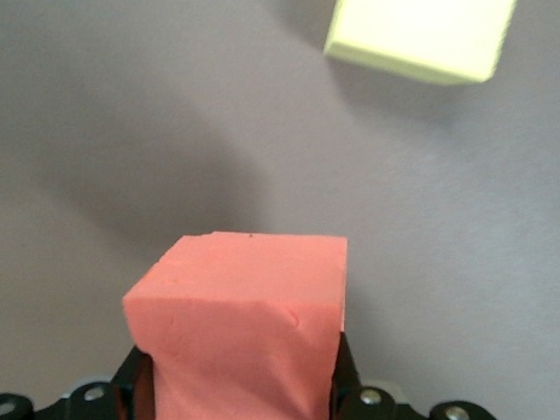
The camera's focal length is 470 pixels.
depth of the surface at [547, 133] ... 24.5 centimetres
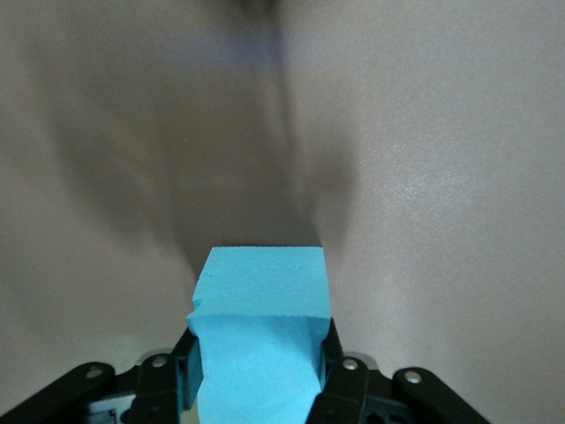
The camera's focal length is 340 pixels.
depth of the surface at [240, 138] ... 16.2 centimetres
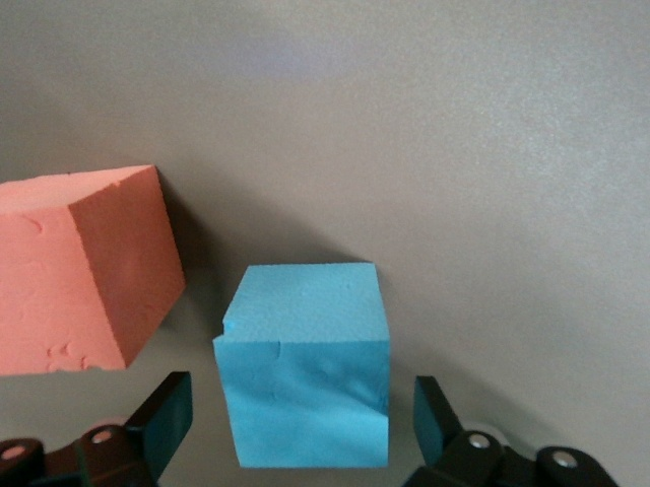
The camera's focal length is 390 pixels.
depth of the surface at [610, 201] ... 16.5 centimetres
